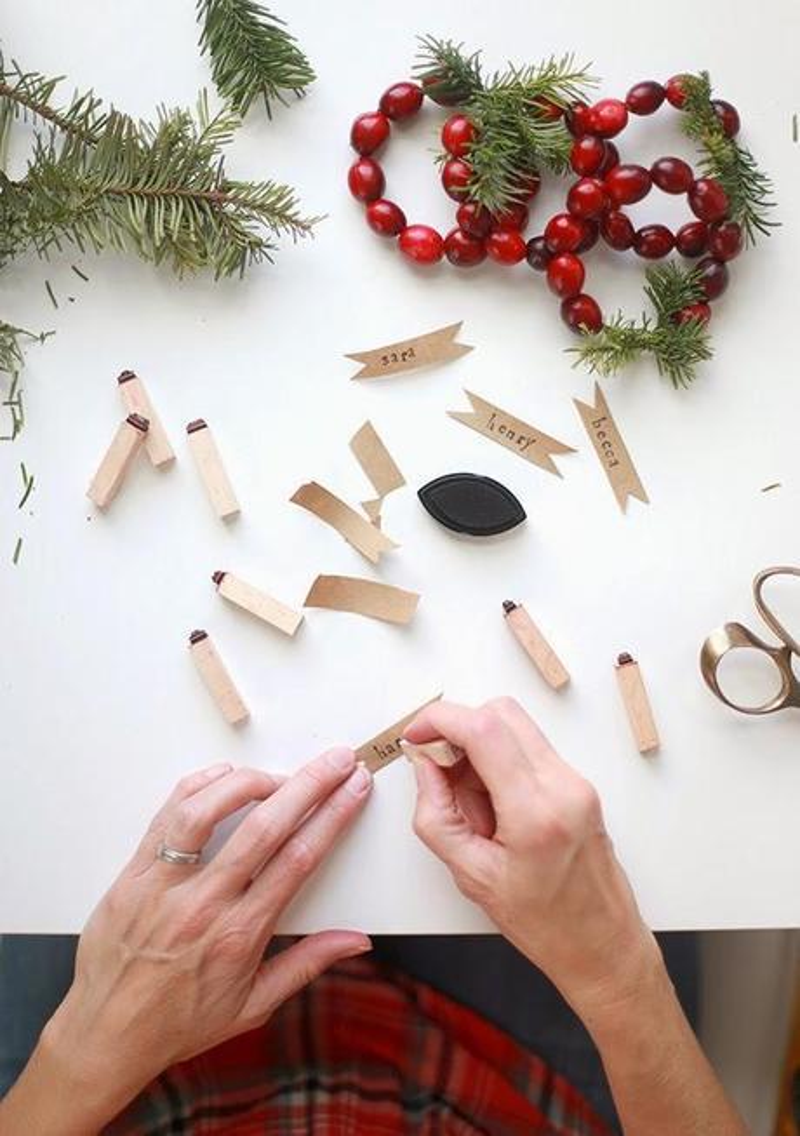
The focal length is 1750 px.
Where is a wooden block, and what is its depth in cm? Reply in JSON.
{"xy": [211, 470], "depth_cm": 84.7}
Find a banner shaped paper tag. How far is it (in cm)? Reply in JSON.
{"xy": [611, 449], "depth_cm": 85.3}
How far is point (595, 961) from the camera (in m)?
0.813
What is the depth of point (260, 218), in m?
0.837
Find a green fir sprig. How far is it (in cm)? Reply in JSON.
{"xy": [505, 115], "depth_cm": 82.7}
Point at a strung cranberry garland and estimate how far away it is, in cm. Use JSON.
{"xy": [630, 190], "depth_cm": 83.7}
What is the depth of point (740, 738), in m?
0.850
